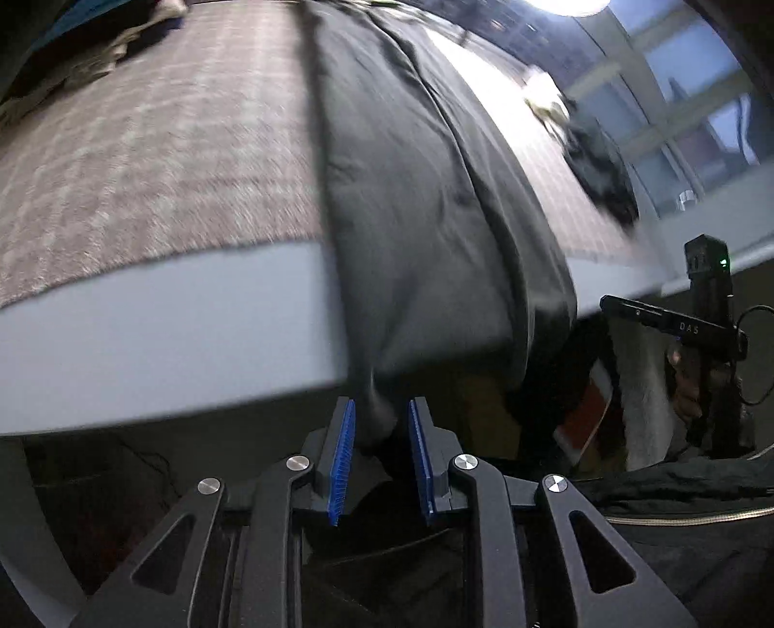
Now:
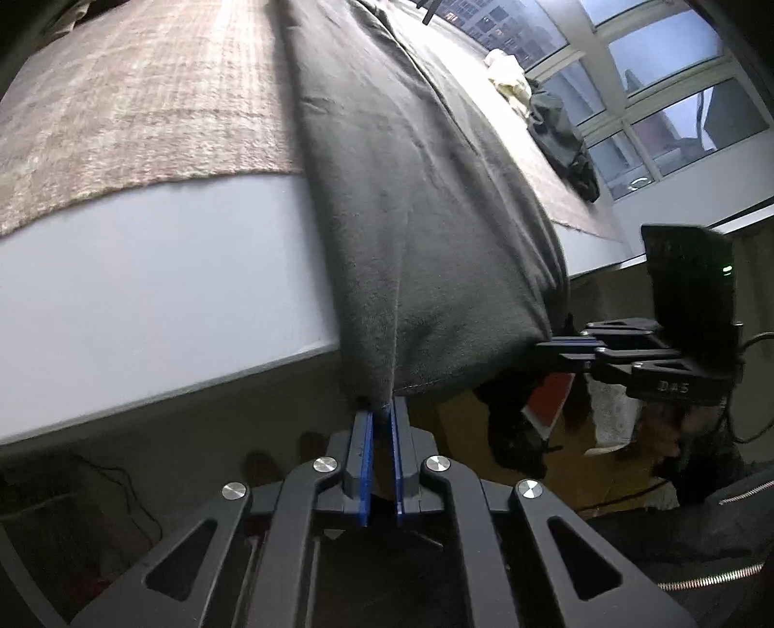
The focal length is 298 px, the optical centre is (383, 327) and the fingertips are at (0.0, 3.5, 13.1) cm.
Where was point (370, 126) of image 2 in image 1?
[391, 182]
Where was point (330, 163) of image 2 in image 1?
[352, 227]
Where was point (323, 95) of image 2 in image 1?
[348, 160]
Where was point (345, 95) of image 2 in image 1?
[369, 154]
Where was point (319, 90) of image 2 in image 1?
[346, 154]
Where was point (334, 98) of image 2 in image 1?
[358, 161]
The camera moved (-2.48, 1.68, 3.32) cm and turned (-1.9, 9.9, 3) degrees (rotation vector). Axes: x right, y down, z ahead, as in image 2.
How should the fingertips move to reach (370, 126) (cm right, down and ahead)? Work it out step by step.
In image 1: (391, 182)
Lens distortion: too large to triangulate
Depth ≈ 13.4 cm
Right of the camera ≈ -0.7 cm
Down from the camera ≈ -10.9 cm
From the fingertips = (right, down, depth) − fingertips = (-0.7, -10.9, 13.4) − (0.0, 3.5, 13.1) = (-0.7, -14.4, 0.3) cm
Between the fingers? no
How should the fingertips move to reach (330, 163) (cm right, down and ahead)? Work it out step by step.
In image 1: (352, 227)
Lens distortion: too large to triangulate
Depth ≈ 11.5 cm
Right of the camera ≈ -2.3 cm
Down from the camera ≈ -7.2 cm
From the fingertips = (right, down, depth) − fingertips = (-2.3, -7.2, 11.5) − (0.0, 3.5, 13.1) = (-2.3, -10.7, -1.6) cm
Between the fingers? no
